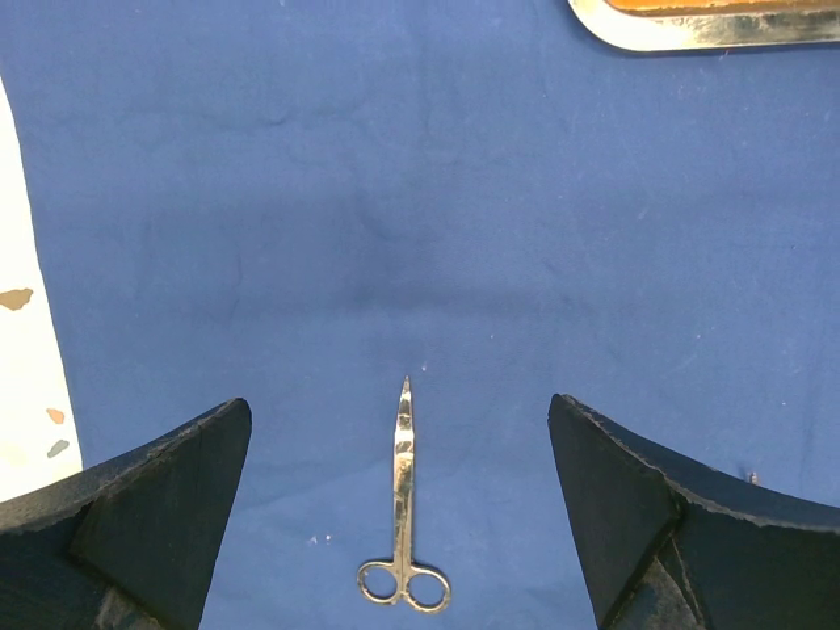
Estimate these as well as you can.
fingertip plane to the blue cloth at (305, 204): 5 inches
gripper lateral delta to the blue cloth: Left 2 inches
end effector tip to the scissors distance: 7 inches
